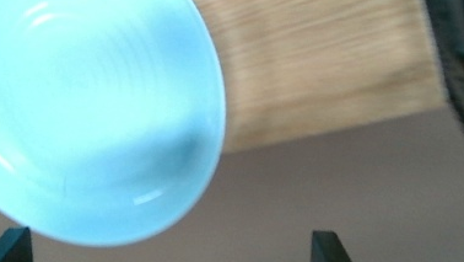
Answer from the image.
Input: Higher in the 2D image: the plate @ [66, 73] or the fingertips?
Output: The plate @ [66, 73].
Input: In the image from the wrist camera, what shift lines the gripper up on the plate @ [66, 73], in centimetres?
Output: Left by 6.6 centimetres / up by 4.6 centimetres.
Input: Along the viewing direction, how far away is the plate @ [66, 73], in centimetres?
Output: 26.1 centimetres.
